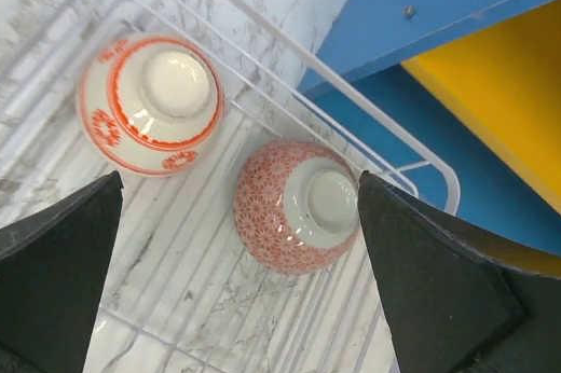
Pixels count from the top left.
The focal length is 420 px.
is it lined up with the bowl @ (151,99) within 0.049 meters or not Nope
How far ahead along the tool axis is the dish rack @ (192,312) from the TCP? 2.6 centimeters
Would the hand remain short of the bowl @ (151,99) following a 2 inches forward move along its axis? Yep
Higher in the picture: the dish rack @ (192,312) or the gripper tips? The gripper tips
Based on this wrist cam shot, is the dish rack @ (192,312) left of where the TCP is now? Yep
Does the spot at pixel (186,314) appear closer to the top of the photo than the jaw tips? Nope
